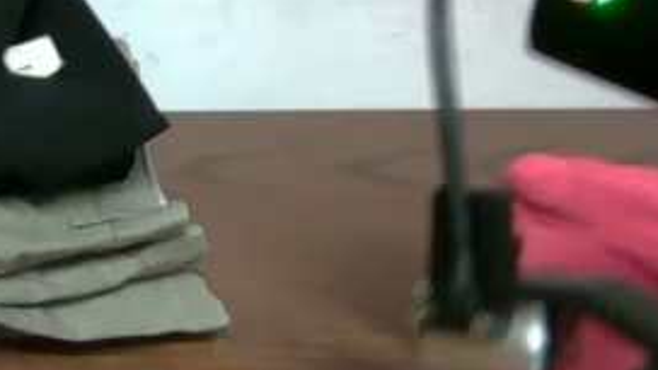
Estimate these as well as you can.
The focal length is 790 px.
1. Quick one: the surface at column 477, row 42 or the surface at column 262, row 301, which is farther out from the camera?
surface at column 477, row 42
